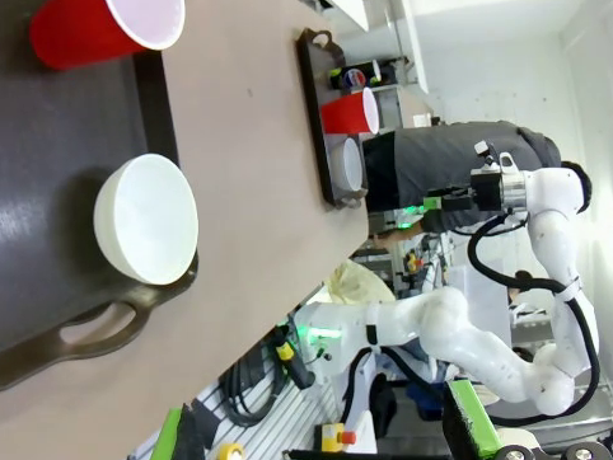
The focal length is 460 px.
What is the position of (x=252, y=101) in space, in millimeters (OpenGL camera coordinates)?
(-83, 200, -692)

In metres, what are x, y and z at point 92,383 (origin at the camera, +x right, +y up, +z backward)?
(-0.195, -0.140, -0.374)

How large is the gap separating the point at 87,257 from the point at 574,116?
4977 millimetres

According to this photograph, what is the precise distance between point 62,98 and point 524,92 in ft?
15.922

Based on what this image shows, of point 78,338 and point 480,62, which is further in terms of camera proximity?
point 480,62

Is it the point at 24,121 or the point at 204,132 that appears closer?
the point at 24,121

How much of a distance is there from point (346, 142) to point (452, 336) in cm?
50.8

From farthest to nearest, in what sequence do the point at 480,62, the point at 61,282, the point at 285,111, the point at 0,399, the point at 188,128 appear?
the point at 480,62, the point at 285,111, the point at 188,128, the point at 61,282, the point at 0,399

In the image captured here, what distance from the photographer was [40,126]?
0.328m

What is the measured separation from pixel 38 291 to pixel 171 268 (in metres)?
0.120

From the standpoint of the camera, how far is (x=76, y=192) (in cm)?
36.2

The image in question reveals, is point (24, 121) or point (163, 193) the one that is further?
point (163, 193)

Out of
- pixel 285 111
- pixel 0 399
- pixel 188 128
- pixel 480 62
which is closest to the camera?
pixel 0 399

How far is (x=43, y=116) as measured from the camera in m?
0.333

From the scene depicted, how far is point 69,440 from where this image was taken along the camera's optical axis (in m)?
0.334

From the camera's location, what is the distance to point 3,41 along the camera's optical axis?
0.286m

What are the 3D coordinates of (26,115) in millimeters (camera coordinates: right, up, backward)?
(-223, 92, -313)

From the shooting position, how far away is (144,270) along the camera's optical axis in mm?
368

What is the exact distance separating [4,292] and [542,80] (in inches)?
197.73

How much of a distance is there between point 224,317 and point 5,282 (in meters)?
0.320

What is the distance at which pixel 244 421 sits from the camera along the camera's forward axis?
32.34 inches

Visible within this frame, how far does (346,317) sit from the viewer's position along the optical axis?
3.658 feet

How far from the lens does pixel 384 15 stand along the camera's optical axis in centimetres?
391.6
